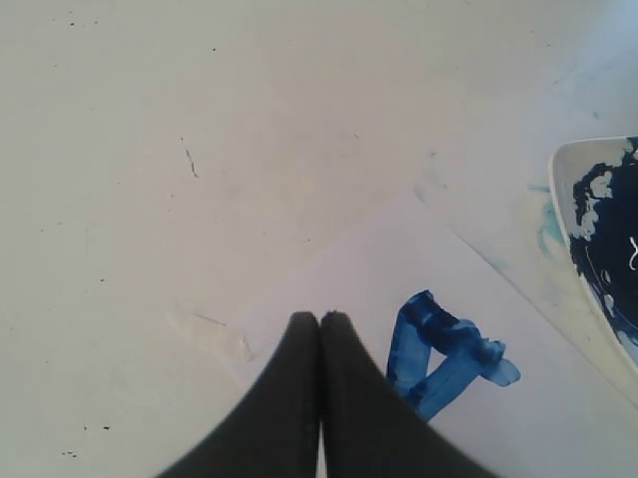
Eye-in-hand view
Query: If I'm looking through this camera, how far away is point (402, 272)? Give it in inches.
Result: around 16.9 in
Query: Guess how far point (426, 199) is from the lens. Give it in inches.
Result: around 18.5 in
Query: Compared with point (255, 28), is point (110, 132) farther from the camera? Return a boolean.
Result: false
Query: From where this photo was taken, how far away is point (79, 352)? Give it in inches.
Result: around 14.5 in
Query: Quick check: how far is point (283, 278) from point (110, 132)? Give it in inches.
Result: around 8.1 in
